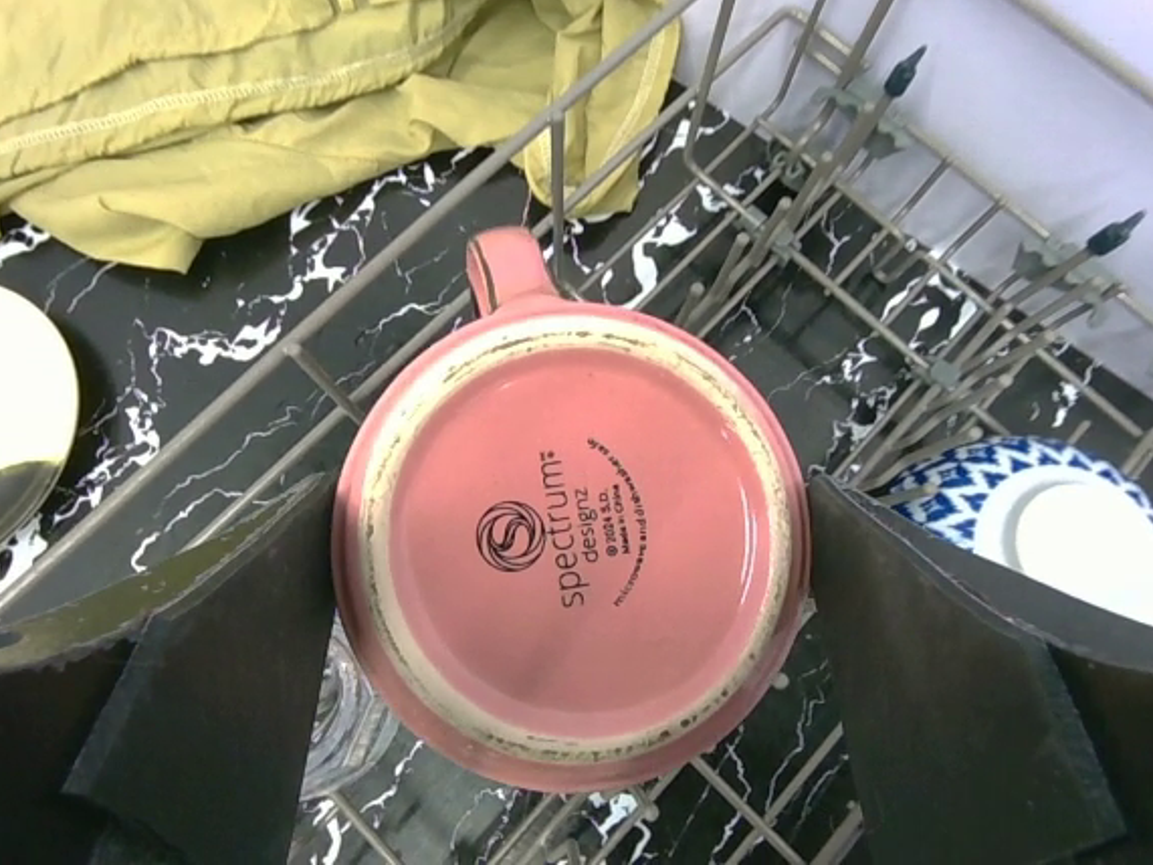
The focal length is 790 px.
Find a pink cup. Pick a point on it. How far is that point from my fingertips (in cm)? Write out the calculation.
Where the fingertips would meet: at (574, 492), depth ≈ 14.9 cm
Pink cup: at (572, 516), depth ≈ 13.8 cm
Ahead = object depth - fingertip depth = 13.8 - 14.9 = -1.1 cm
Right of the fingertips ≈ 0.0 cm
Down from the fingertips ≈ 0.3 cm
Distance = √(ahead² + right² + down²) = √((-1.1)² + 0.0² + 0.3²) = 1.1 cm
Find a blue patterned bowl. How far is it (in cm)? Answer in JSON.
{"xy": [1034, 506], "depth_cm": 29.0}
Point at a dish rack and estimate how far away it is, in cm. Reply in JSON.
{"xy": [851, 142], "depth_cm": 35.6}
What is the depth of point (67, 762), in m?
0.07
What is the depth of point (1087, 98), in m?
0.28
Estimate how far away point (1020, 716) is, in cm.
7.3
